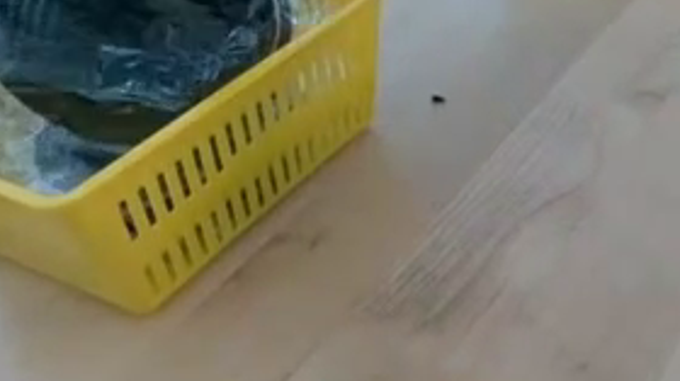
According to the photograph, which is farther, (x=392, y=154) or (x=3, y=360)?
(x=392, y=154)

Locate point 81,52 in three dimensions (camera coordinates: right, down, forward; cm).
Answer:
(-7.9, -4.2, 27.3)

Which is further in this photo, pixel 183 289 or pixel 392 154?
pixel 392 154

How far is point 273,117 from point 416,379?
106 mm

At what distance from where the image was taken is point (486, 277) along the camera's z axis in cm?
25.1

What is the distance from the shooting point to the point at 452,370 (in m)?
0.225

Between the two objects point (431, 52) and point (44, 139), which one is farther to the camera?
point (431, 52)

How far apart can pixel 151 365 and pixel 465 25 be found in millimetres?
224

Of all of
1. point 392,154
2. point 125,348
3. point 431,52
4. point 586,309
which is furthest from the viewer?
point 431,52

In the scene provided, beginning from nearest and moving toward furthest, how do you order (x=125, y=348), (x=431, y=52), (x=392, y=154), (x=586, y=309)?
(x=586, y=309) → (x=125, y=348) → (x=392, y=154) → (x=431, y=52)

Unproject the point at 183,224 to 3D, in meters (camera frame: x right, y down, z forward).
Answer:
(-0.048, 0.012, 0.265)

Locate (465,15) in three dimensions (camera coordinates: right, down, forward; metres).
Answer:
(0.063, -0.086, 0.396)

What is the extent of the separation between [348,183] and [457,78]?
0.079 metres

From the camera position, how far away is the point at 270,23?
0.287 metres

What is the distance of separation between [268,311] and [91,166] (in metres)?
0.072

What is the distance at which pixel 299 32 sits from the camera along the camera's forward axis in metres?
0.290

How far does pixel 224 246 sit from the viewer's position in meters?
0.292

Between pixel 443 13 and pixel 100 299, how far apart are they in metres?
0.217

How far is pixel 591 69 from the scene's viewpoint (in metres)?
0.333

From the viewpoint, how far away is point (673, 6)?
36.6 centimetres

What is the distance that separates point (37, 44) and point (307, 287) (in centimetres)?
11.2

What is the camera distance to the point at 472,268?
0.842 ft

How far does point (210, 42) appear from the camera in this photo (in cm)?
28.1
